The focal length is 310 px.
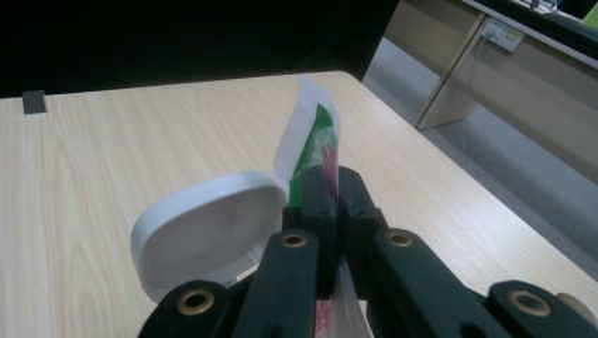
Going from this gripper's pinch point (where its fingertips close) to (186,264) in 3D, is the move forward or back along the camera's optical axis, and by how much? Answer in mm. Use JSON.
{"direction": "forward", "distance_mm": 40}

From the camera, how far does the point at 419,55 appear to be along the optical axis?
1.69 metres

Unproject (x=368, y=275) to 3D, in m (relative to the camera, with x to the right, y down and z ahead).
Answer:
(0.017, 0.026, 0.075)

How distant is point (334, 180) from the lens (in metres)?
0.10

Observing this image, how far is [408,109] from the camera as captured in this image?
1.96 metres

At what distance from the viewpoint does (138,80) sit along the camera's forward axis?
30.38 inches

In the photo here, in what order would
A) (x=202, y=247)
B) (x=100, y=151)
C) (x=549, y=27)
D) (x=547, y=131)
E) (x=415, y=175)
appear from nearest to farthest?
(x=202, y=247)
(x=100, y=151)
(x=415, y=175)
(x=549, y=27)
(x=547, y=131)

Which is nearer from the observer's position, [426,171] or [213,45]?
[426,171]

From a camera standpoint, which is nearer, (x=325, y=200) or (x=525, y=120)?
(x=325, y=200)

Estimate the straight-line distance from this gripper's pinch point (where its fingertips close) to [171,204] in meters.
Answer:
0.06

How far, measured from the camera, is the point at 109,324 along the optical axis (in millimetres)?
237

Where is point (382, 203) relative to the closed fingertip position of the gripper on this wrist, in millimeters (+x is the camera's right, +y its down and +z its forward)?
(103, 40, 295)

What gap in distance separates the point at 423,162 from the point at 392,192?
10.8 cm

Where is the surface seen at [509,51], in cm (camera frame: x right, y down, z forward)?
(94.3, -52.5, 135.8)

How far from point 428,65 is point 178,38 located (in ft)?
4.50

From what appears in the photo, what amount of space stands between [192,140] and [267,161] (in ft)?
0.33

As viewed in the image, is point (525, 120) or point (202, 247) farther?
point (525, 120)

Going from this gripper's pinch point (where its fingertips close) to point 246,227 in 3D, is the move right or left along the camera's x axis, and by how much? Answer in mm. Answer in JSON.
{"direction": "left", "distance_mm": 37}

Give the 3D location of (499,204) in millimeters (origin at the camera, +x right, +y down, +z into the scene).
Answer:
(312, 56, 472)

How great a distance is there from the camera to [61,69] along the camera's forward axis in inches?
25.95

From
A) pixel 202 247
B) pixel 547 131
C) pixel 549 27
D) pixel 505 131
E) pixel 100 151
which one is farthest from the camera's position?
pixel 505 131

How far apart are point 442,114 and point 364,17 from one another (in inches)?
36.16

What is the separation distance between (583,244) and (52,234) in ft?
6.60

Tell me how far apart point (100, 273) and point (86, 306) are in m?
0.03

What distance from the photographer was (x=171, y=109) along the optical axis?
0.43 meters

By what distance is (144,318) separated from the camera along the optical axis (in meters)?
0.24

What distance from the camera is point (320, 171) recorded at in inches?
4.36
